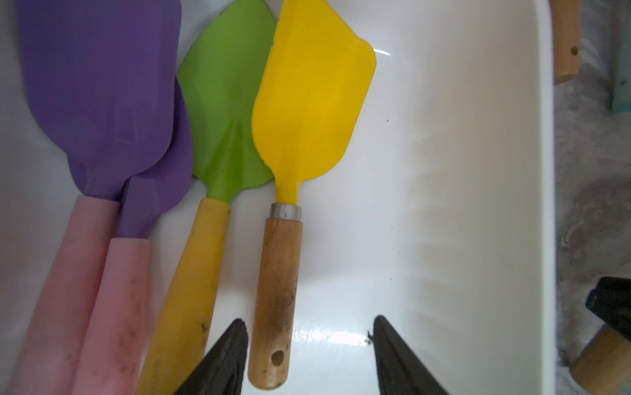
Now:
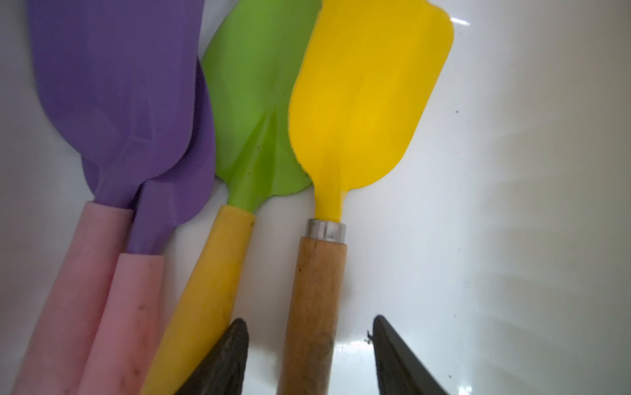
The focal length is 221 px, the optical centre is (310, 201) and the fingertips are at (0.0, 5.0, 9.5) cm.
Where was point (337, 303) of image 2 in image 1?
[296, 266]
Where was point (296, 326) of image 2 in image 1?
[265, 286]
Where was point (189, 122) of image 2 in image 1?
[170, 128]
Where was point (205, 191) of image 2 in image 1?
[184, 184]
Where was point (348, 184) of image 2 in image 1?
[302, 175]
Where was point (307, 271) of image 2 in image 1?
[271, 243]
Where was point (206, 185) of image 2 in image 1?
[185, 179]
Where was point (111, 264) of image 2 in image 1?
[103, 247]
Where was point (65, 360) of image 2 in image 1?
[67, 329]
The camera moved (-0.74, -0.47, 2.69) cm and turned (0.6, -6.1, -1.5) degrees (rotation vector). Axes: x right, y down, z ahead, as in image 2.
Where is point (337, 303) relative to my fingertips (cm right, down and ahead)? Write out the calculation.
In image 1: (296, 266)
Lens distortion: small
Corrected for the turn = (296, 266) rotated by (-0.6, 6.1, 1.5) degrees = (318, 268)
Disparity in y = 268 − 303 = -35 px
Pixels from centre = 268 − 201 = 67 px
Depth = (focal length × move down − pixels from centre × move ahead) / disparity = (221 × (-0.47) − 67 × 2.69) / (-35) = (-103.87 − 180.23) / (-35) = -284.1 / (-35) = 8.1 cm
Right of the camera ≈ 1.0 cm
Down from the camera ≈ 3.5 cm
Offset = (right, down, depth) − fingertips = (1.0, 3.5, 8.1) − (0.0, 5.0, 9.5) = (1.0, -1.5, -1.4) cm
If I closed now, would that point be between the fingertips? no
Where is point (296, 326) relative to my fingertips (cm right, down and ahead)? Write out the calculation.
In image 1: (265, 286)
Lens distortion: small
Corrected for the turn = (265, 286) rotated by (-0.6, 6.1, 1.5) degrees = (287, 286)
Disparity in y = 286 − 326 = -40 px
Pixels from centre = 286 − 201 = 85 px
Depth = (focal length × move down − pixels from centre × move ahead) / disparity = (221 × (-0.47) − 85 × 2.69) / (-40) = (-103.87 − 228.65) / (-40) = -332.52 / (-40) = 8.3 cm
Right of the camera ≈ -0.5 cm
Down from the camera ≈ 4.4 cm
Offset = (right, down, depth) − fingertips = (-0.5, 4.4, 8.3) − (0.0, 5.0, 9.5) = (-0.5, -0.6, -1.2) cm
If I closed now, would that point be between the fingertips? maybe
